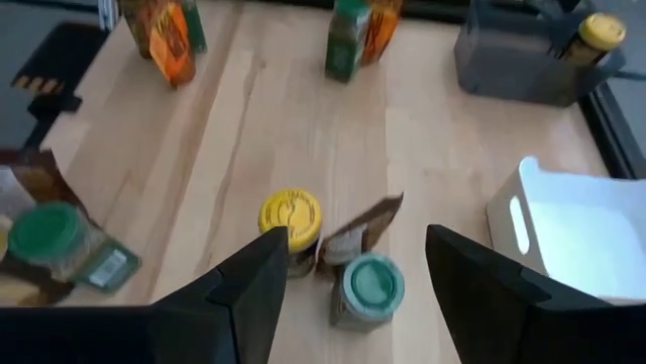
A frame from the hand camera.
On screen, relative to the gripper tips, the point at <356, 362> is lower.
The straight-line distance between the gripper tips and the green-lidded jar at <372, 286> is 13.4 cm.
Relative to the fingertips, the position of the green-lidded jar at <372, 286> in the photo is lower.
